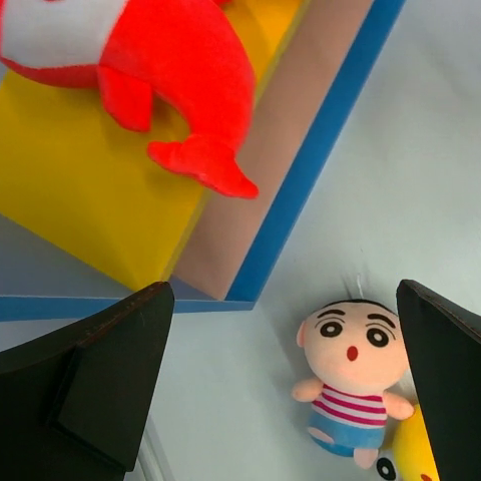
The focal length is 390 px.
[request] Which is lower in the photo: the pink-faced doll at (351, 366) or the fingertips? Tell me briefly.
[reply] The pink-faced doll at (351, 366) is lower in the photo.
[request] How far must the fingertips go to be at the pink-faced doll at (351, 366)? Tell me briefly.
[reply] 27.6 centimetres, roughly.
